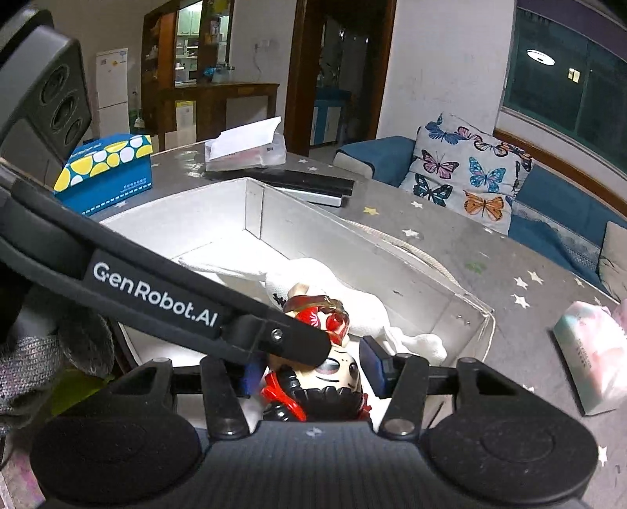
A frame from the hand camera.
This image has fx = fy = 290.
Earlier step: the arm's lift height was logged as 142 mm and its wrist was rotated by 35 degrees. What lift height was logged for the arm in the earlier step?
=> The logged lift height was 142 mm.
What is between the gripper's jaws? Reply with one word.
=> Figurine
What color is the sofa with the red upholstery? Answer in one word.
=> Blue
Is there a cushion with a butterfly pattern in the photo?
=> Yes, a cushion with butterflies on it is on the sofa.
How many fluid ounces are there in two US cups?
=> 16 fluid ounces
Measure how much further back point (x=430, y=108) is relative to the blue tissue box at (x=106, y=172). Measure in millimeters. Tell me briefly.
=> Something like 1264 mm.
